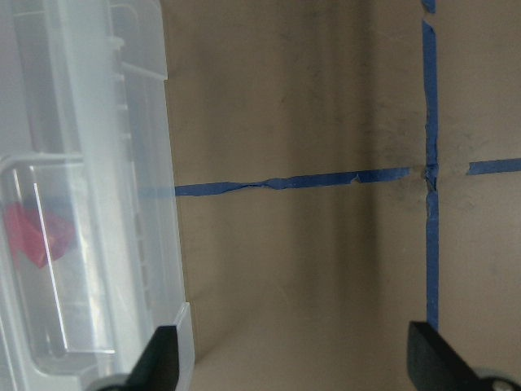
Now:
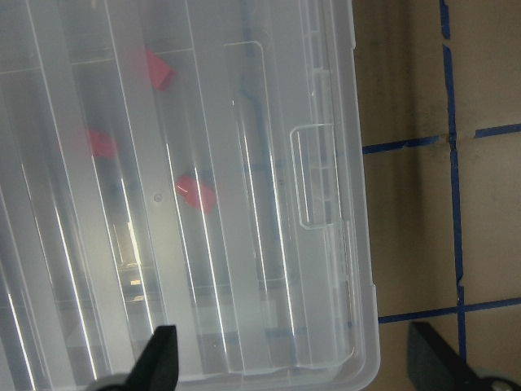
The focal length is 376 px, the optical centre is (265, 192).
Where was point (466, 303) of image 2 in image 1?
out of view
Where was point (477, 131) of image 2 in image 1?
[472, 165]
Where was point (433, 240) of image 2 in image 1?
[393, 325]
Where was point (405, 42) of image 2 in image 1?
[361, 15]
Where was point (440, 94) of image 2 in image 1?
[414, 101]
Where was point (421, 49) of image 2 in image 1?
[386, 27]
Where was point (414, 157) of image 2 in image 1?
[369, 199]
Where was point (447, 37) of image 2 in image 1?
[430, 9]
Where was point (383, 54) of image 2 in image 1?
[325, 34]
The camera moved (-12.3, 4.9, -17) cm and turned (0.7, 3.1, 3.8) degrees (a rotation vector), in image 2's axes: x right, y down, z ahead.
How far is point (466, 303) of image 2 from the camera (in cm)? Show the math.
In image 1: out of view, so can't triangulate
Depth ≈ 52.2 cm
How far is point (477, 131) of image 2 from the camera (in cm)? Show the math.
In image 1: (472, 165)
Lens distortion: small
With the camera's turn undone = (472, 165) rotated by (-0.7, -3.1, -3.8) degrees = (444, 158)
Parallax in x = 444 - 477 = -33 px
Pixels from centre = 444 - 265 = 179 px
Depth = (focal length × move right - pixels from centre × move ahead) / parallax = (376 × (-12.3) - 179 × (-17)) / (-33) = (-4624.8 - (-3043)) / (-33) = -1581.8 / (-33) = 47.9 cm
